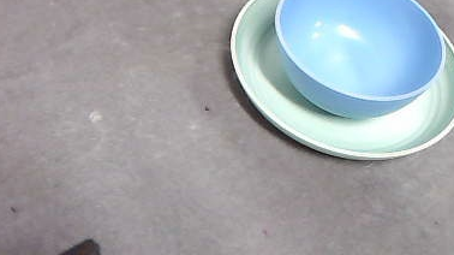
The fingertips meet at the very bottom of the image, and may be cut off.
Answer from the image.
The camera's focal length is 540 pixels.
From where this photo was taken, how far away is the bowl at (357, 43)? Give it in millimetres. Tell me briefly. Answer: The bowl at (357, 43) sits about 480 millimeters away.
Are you pointing at the bowl at (357, 43) closely enough that the miss is under 28 millimeters? Answer: No
